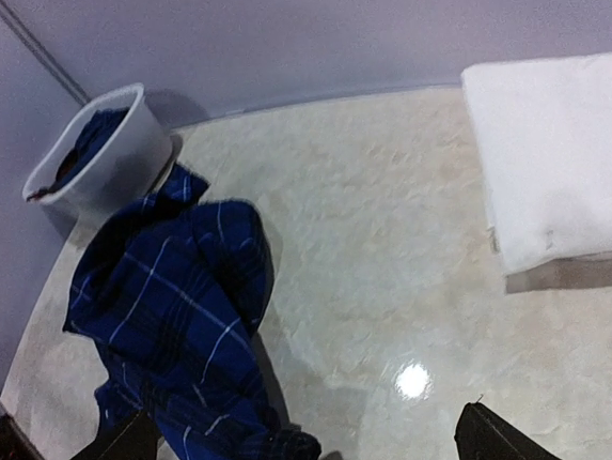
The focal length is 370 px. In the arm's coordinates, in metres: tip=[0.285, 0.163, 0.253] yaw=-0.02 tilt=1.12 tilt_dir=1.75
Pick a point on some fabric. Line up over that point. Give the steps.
Fabric: pixel (559, 123)
Spot straight below the gripper: (414, 457)
Error right in the picture ≈ 0.206 m
Error up in the picture ≈ 0.236 m
Picture right, in the arm's axes = (cos(yaw), sin(yaw)) = (cos(-0.02), sin(-0.02)) = (1.000, -0.020)
Picture up, in the arm's axes = (-sin(yaw), cos(yaw)) = (0.020, 1.000)
Move = error right × picture right + error up × picture up = 0.206 × (1.000, -0.020) + 0.236 × (0.020, 1.000) = (0.211, 0.232) m
New position = tip + move = (0.285, 0.163) + (0.211, 0.232) = (0.496, 0.395) m
Distance to move = √(0.211² + 0.232²) = 0.314 m
Lined up before moving (within 0.02 m)? 0.314 ≥ 0.02, so no
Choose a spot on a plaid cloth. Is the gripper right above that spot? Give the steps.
Plaid cloth: pixel (171, 287)
Spot straight below the gripper: (414, 457)
Error right in the picture ≈ -0.221 m
Error up in the picture ≈ 0.182 m
Picture right, in the arm's axes = (cos(yaw), sin(yaw)) = (cos(-0.02), sin(-0.02)) = (1.000, -0.020)
Picture up, in the arm's axes = (-sin(yaw), cos(yaw)) = (0.020, 1.000)
Move = error right × picture right + error up × picture up = -0.221 × (1.000, -0.020) + 0.182 × (0.020, 1.000) = (-0.217, 0.186) m
New position = tip + move = (0.285, 0.163) + (-0.217, 0.186) = (0.068, 0.349) m
Distance to move = √((-0.217)² + 0.186²) = 0.286 m
Lined up (within 0.02 m)? 0.286 ≥ 0.02, so no
